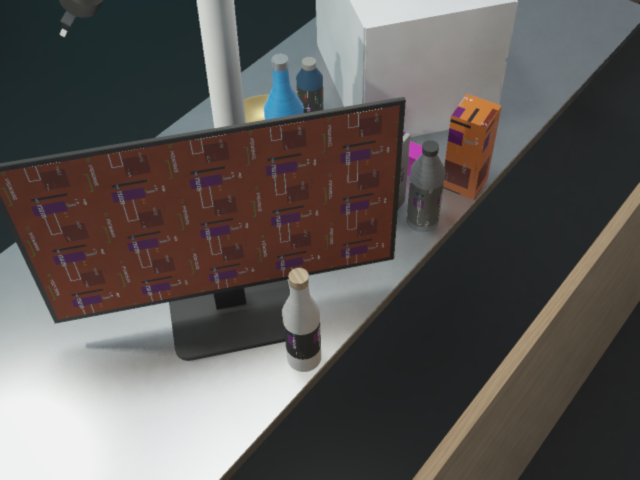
Operator: Ranking the monitor at (209, 220) and the bottle at (310, 86) by distance from the camera, which comes out farther?
Robot: The bottle.
Operator: the depth at the box at (470, 145)? Round it.
Robot: 156 cm.
Operator: the depth at the spot at (575, 224)? Round it.
Robot: 243 cm.
